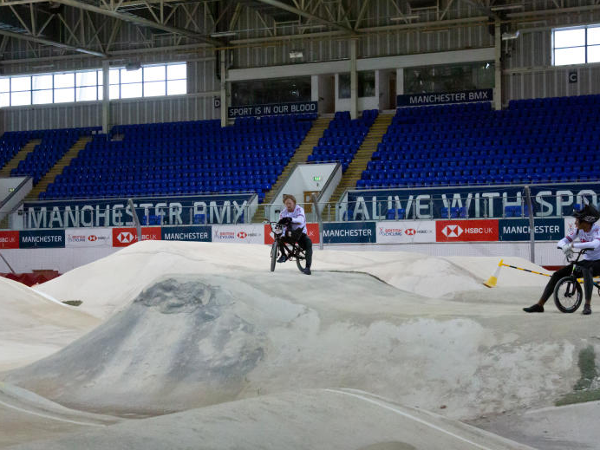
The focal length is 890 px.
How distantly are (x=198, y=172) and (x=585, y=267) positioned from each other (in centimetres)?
2939

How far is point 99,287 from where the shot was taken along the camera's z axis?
25038mm

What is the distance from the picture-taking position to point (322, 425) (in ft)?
27.7

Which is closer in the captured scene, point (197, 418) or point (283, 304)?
point (197, 418)

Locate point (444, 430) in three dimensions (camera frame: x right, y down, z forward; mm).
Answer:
(1424, 2028, 8844)

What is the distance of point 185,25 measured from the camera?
43.9 m

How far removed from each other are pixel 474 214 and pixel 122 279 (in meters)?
11.5

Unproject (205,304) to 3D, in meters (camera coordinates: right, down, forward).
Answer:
(-1.44, 1.21, 13.54)

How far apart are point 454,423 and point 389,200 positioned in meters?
21.2

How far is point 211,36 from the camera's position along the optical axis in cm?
4443

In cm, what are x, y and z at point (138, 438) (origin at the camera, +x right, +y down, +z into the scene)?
(-128, 169, 707)

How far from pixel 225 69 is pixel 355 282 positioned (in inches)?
1153

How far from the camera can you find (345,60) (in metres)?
42.8

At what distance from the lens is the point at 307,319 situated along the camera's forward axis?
13.3 metres

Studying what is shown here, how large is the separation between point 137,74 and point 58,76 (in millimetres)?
4895

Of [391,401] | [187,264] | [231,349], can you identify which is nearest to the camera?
[391,401]

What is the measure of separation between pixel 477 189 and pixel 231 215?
8.83 metres

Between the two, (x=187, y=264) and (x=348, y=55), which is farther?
(x=348, y=55)

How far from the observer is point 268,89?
45.0 meters

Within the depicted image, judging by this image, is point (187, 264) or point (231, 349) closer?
point (231, 349)

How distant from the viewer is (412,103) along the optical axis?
42.2 metres

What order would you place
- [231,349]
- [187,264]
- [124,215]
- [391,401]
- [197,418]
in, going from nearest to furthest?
1. [197,418]
2. [391,401]
3. [231,349]
4. [187,264]
5. [124,215]

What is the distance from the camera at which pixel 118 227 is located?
3329 centimetres
